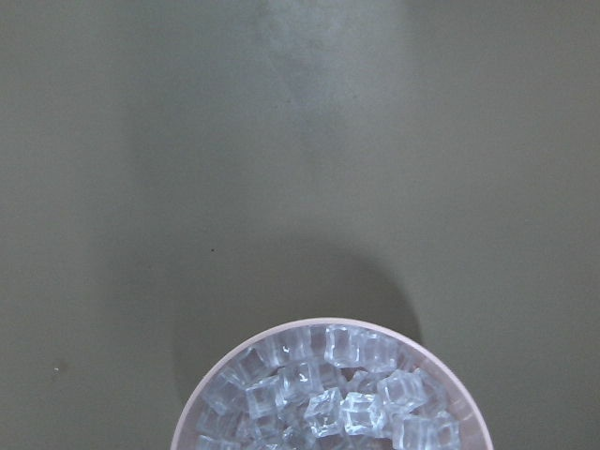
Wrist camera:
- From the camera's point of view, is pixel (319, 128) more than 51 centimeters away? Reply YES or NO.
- NO
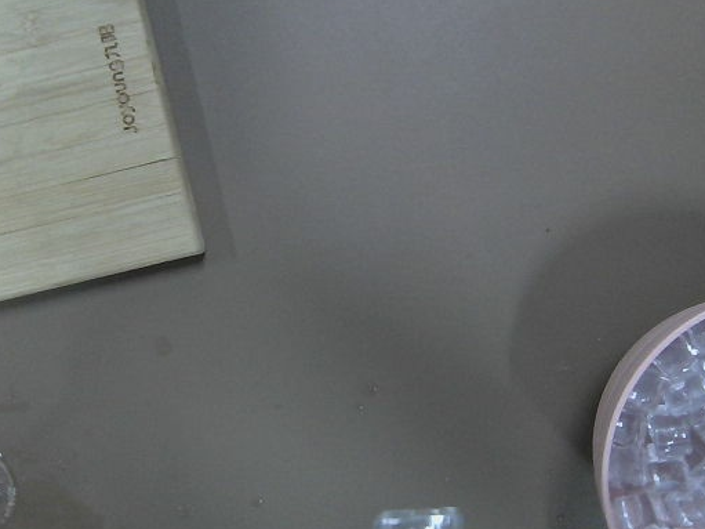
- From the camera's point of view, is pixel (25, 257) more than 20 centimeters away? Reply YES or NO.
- YES
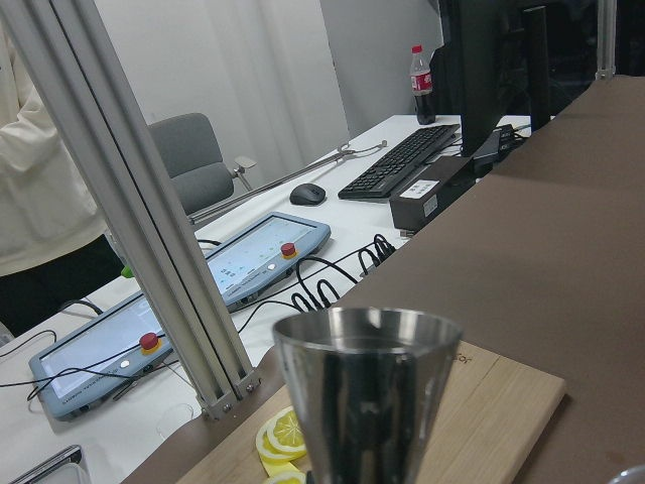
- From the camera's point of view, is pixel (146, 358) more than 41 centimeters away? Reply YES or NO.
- YES
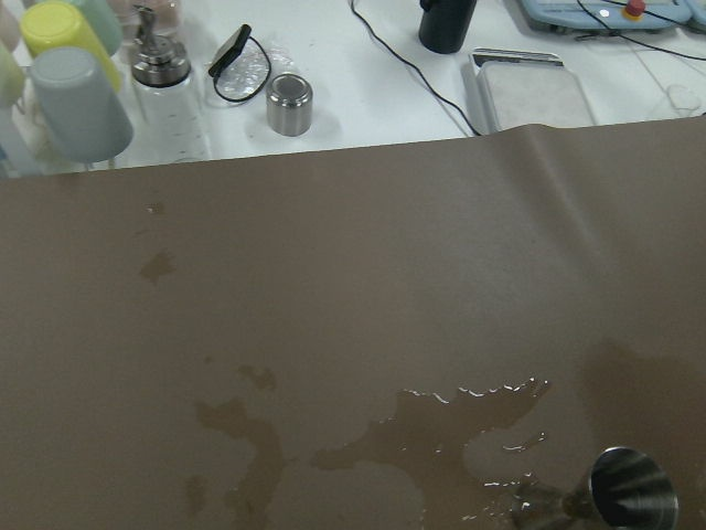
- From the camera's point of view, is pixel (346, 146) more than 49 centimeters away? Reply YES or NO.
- YES
